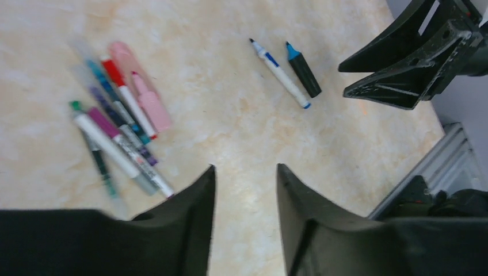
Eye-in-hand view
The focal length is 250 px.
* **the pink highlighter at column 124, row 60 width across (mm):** 28
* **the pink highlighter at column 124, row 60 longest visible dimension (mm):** 122
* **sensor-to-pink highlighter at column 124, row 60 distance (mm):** 297
